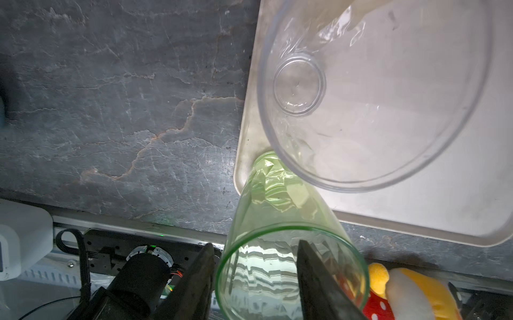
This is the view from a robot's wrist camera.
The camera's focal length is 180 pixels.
Q: Find the left/right offset of the beige tray at pixel column 453, row 203 relative to the tips of the gripper. Give it in inches.
A: right: 10.4 inches
Q: Measured only along the gripper's pointing direction, how far away from the fingertips is the beige tray at pixel column 453, row 203? Give it in inches.
A: 4.8 inches
